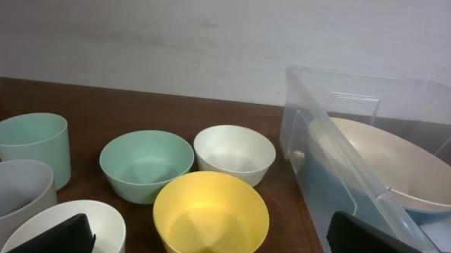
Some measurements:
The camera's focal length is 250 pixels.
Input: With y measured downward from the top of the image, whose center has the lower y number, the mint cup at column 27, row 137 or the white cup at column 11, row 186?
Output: the mint cup
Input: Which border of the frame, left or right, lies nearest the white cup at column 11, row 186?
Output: left
